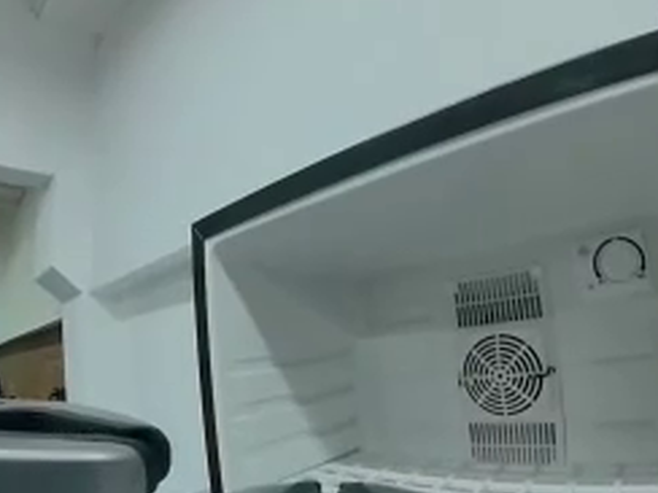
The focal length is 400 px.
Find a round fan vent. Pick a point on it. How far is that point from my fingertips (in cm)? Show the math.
Where the fingertips would meet: at (293, 467), depth ≈ 10.7 cm
Round fan vent: at (505, 373), depth ≈ 37.7 cm
Forward = object depth - fingertip depth = 37.7 - 10.7 = 27.0 cm
Right of the fingertips ≈ 19.4 cm
Down from the fingertips ≈ 4.3 cm
Distance = √(forward² + right² + down²) = √(27.0² + 19.4² + 4.3²) = 33.5 cm
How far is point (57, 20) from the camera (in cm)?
211.8
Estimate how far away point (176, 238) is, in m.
1.490
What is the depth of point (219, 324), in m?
0.358
